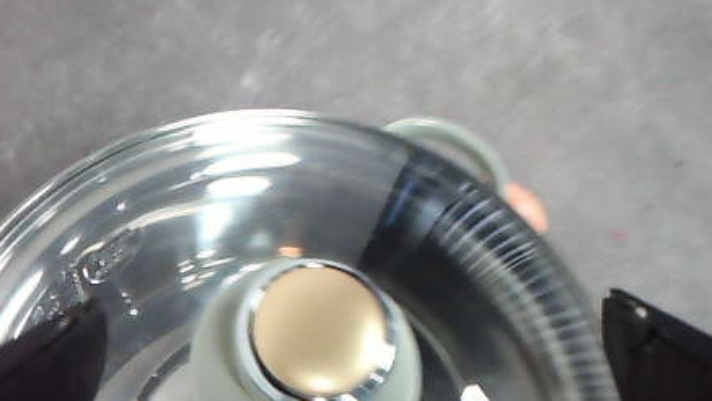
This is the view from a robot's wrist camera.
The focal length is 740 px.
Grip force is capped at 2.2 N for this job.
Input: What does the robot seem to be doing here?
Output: It looks like the gripper is lined up to grasp or place a glass lid by its handle.
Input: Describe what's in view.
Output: A shiny clear glass lid with a gold-topped round handle sits between two black gripper fingers, with a pale green loop and something orange behind it on a mottled grey surface.
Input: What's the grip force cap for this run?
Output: The grip force is capped at 2.2 N.
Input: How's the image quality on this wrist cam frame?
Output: Soft and slightly blurry, with bright glare.
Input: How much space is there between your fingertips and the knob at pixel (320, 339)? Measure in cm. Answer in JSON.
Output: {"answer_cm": 8.0}
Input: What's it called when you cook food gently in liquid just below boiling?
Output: Simmering.
